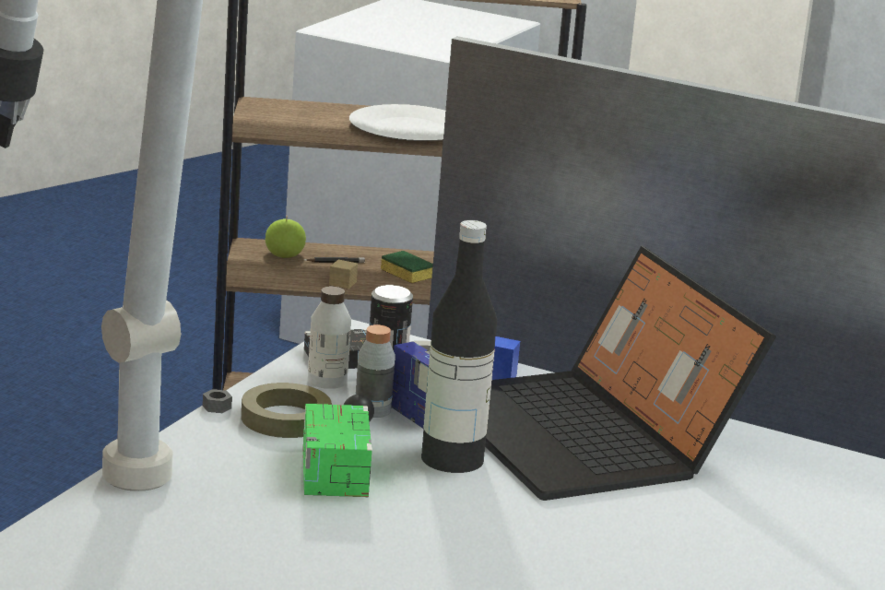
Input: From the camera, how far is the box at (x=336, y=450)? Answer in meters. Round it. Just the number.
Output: 2.3
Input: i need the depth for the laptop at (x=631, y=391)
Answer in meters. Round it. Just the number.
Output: 2.6
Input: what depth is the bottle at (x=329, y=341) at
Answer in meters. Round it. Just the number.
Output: 2.6
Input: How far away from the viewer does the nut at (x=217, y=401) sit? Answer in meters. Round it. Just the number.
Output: 2.5
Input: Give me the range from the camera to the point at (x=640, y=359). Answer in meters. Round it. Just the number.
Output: 2.6
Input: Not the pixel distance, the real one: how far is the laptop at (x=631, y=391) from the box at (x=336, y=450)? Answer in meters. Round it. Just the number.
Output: 0.5
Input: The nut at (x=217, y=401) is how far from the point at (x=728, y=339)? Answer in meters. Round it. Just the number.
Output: 0.6
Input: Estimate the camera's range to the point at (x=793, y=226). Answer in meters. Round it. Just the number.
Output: 2.8
